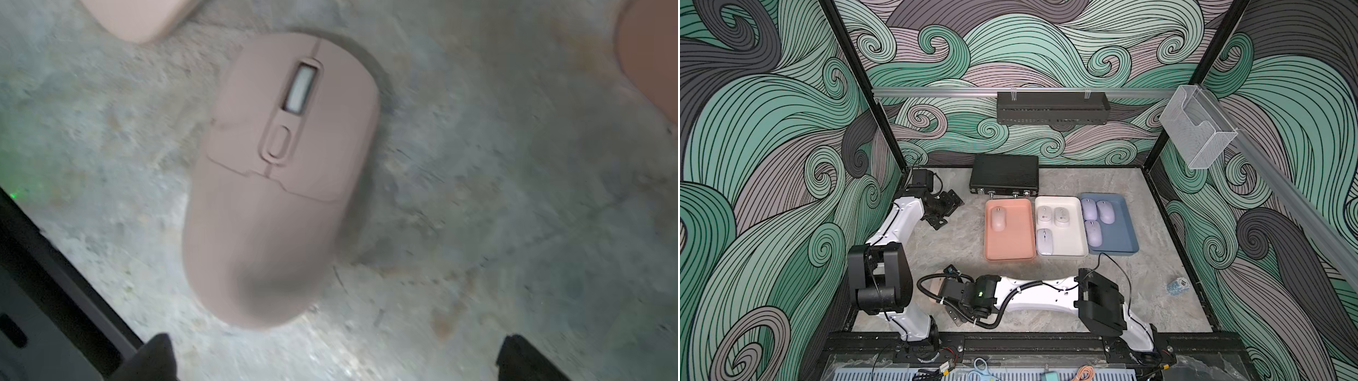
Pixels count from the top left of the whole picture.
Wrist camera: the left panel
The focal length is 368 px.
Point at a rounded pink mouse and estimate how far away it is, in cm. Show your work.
Location: (282, 176)
Opposite edges: (198, 156), (349, 203)
Size in pixels = sqrt((349 - 198)**2 + (203 - 156)**2) = 158 px
Physical size ~ 5.6 cm
Distance from the camera = focal length * physical size / size in pixels = 368 * 5.6 / 158 = 13.0 cm
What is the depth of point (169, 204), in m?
0.158
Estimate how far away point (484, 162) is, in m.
0.155
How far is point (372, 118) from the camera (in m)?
0.137
